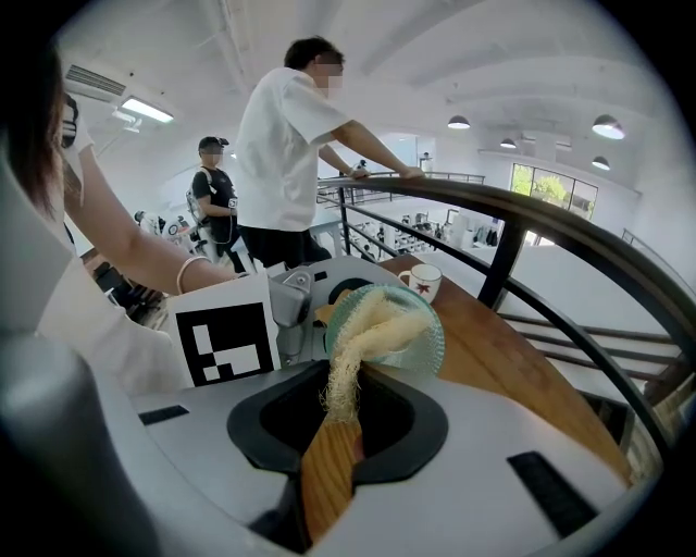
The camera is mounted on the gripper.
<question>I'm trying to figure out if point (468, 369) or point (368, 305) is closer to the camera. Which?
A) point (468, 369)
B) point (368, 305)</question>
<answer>B) point (368, 305)</answer>
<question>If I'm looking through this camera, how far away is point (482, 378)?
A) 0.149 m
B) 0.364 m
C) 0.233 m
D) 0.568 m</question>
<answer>C) 0.233 m</answer>
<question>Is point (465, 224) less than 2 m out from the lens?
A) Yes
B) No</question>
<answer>B) No</answer>
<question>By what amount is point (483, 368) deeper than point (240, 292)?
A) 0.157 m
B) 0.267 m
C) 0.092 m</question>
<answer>A) 0.157 m</answer>
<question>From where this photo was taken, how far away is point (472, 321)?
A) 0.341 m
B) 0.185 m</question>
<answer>A) 0.341 m</answer>
